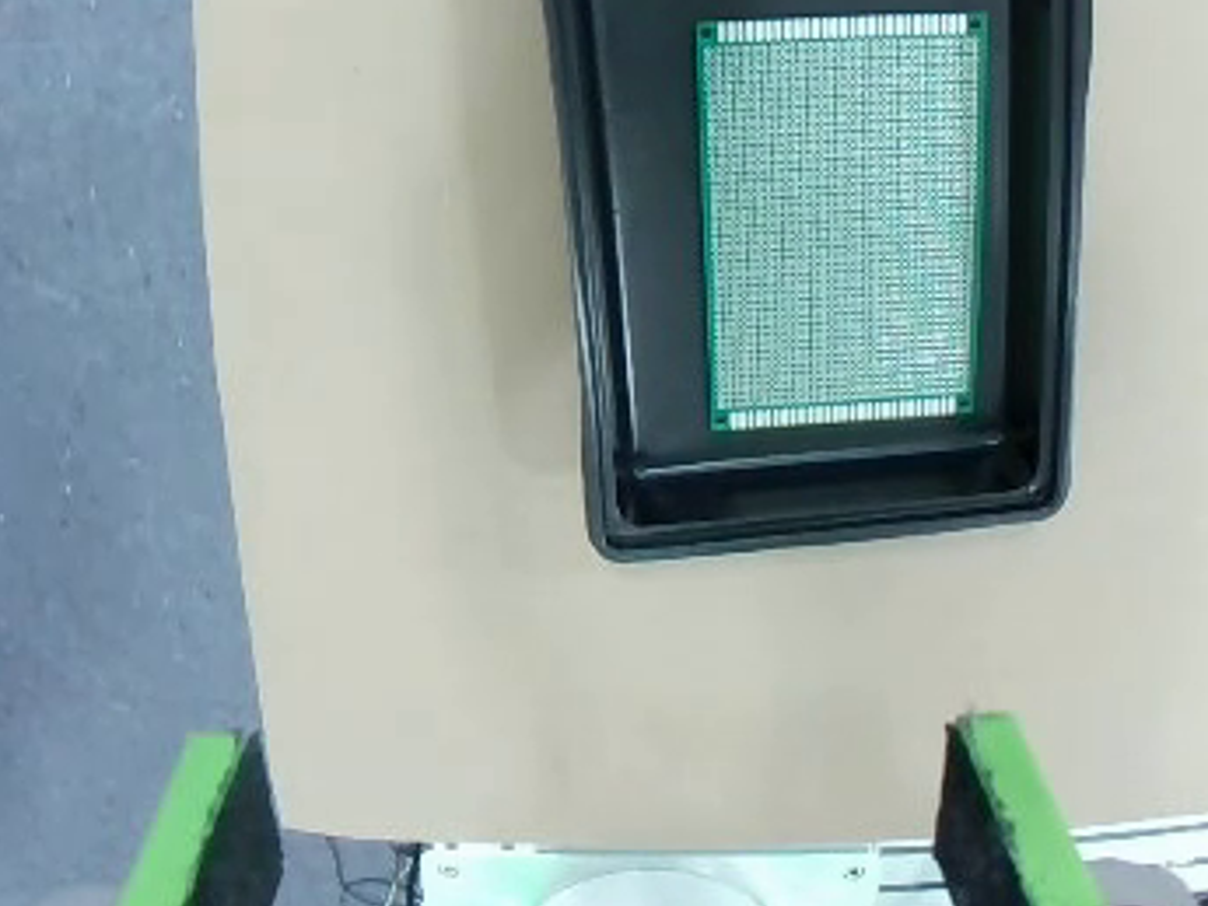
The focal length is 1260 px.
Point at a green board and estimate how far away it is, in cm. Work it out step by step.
Pixel: (842, 127)
Edges: (706, 225), (982, 217)
Apparent size = sqrt((982 - 706)^2 + (225 - 217)^2) = 276 px
True size ≈ 8.0 cm
Distance from the camera = focal length * true size / apparent size = 1260 * 8.0 / 276 = 36.5 cm
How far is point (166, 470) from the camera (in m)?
1.396
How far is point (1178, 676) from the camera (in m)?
0.416
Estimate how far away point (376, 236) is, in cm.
35.2
